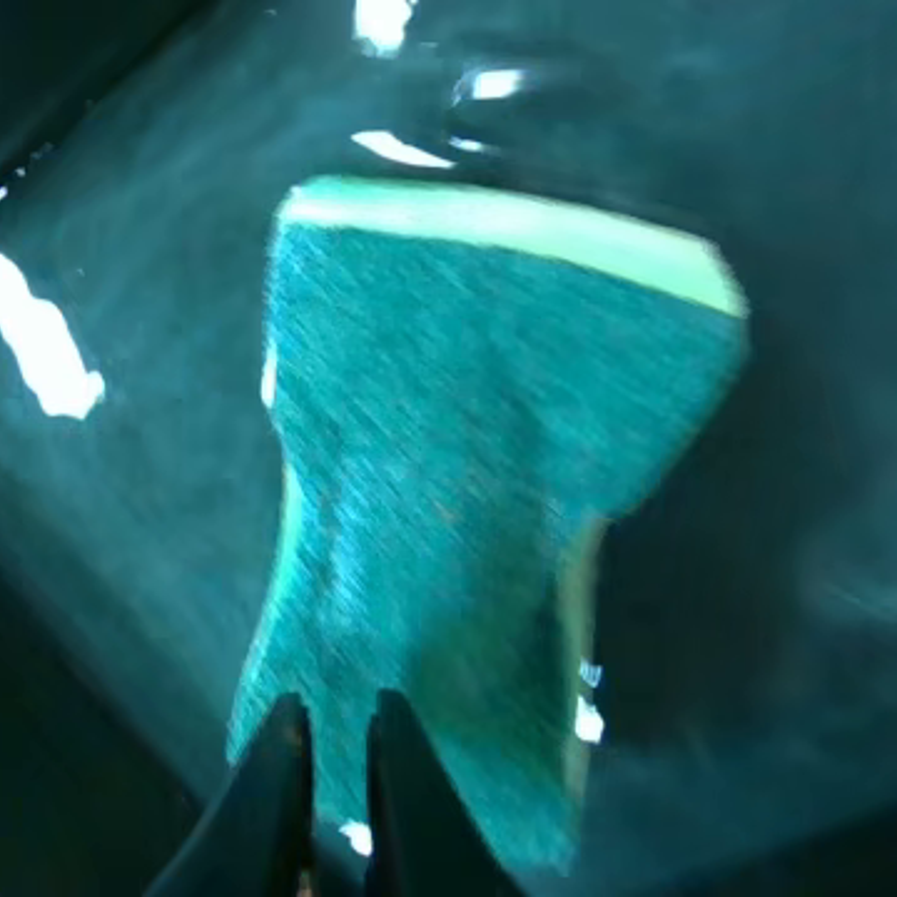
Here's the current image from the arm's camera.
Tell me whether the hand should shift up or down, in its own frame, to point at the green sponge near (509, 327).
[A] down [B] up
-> B
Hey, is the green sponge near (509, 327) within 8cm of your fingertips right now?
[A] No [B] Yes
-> B
